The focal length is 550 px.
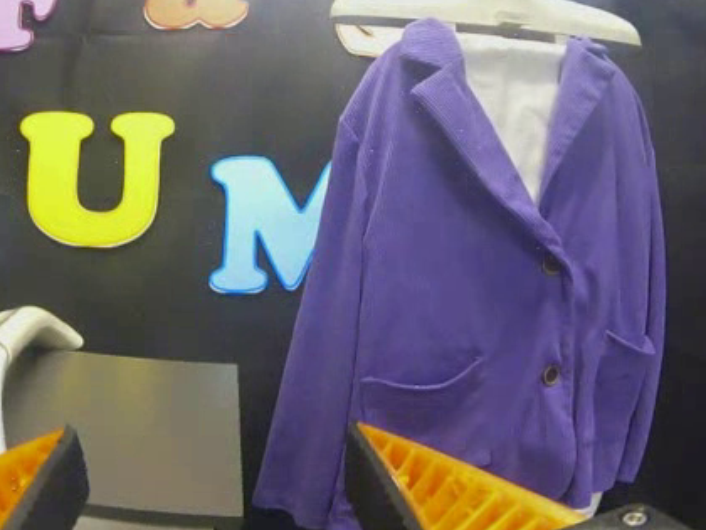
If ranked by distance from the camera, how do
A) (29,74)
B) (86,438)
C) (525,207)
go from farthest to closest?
(29,74) → (525,207) → (86,438)

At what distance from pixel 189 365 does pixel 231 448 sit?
19.2 cm

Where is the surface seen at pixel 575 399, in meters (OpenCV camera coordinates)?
(0.246, 0.167, 0.547)

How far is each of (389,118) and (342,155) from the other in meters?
0.066

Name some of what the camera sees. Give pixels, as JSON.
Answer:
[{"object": "white hanger", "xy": [484, 5]}]

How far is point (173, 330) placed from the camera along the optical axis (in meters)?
1.078

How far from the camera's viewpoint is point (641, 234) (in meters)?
0.568

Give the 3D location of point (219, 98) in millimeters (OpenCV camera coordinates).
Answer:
(-270, -398, 1075)

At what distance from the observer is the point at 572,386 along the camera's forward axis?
21.54 inches

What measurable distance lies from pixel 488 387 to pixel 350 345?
15.7 cm

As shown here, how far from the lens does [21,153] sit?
3.130 ft

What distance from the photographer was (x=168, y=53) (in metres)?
1.041

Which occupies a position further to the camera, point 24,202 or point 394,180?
point 24,202

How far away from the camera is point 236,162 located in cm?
108.7

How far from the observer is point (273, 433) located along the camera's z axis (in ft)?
1.942

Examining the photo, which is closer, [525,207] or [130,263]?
[525,207]

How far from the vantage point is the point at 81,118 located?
3.247ft

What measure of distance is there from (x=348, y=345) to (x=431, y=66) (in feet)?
1.077
